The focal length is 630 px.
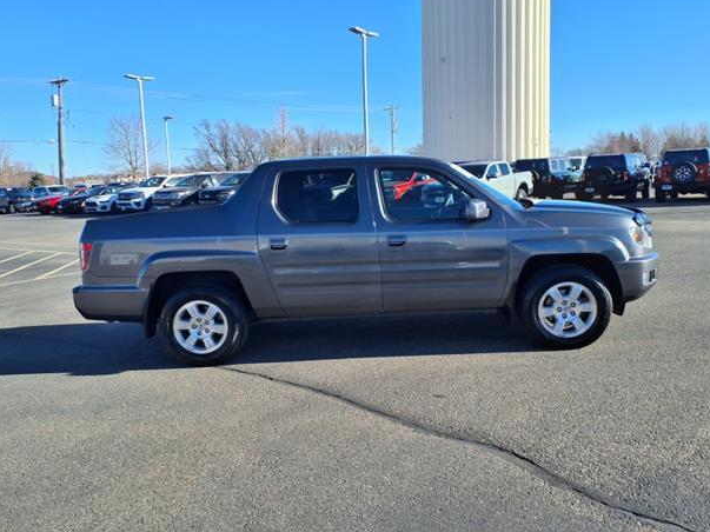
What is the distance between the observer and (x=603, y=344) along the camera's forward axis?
18.9ft

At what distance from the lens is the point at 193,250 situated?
219 inches

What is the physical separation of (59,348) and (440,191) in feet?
14.1

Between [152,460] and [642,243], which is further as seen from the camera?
[642,243]

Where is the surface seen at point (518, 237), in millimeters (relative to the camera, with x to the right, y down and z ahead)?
(1432, -252, 5555)

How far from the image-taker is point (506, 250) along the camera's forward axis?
5.55 m

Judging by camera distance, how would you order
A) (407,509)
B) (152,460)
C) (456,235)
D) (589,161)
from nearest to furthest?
(407,509) < (152,460) < (456,235) < (589,161)

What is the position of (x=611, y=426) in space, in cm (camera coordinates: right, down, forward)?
(162, 101, 400)

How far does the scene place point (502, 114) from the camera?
34.4m

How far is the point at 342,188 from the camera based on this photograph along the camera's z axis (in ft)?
18.5

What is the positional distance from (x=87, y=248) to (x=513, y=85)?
32.0 metres

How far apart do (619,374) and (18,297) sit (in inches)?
350

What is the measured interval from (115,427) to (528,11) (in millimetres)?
34606

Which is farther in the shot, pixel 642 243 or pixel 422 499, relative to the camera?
pixel 642 243

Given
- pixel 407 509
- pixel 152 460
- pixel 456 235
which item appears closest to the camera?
pixel 407 509

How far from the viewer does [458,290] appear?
563 cm

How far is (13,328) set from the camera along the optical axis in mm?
7754

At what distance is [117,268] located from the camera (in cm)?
564

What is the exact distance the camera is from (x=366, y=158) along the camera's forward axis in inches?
225

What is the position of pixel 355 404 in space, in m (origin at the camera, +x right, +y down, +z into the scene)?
(0.00, 1.01, 4.63)

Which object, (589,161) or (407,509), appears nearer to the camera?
(407,509)

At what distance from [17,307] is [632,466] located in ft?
27.8

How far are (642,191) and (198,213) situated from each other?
24213 millimetres
